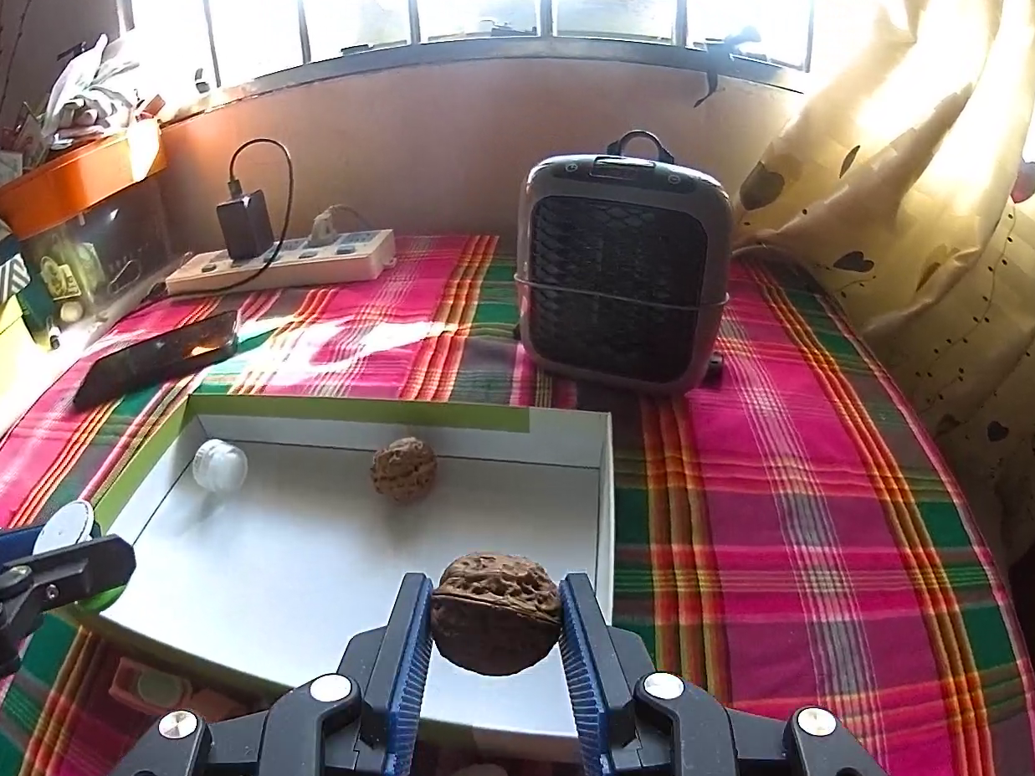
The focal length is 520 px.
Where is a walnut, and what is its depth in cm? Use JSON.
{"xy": [495, 617], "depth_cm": 10.7}
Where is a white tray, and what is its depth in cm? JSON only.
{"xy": [258, 583], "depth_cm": 21.2}
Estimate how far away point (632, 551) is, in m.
0.22
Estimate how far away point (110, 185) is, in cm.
42.3
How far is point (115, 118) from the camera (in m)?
0.38
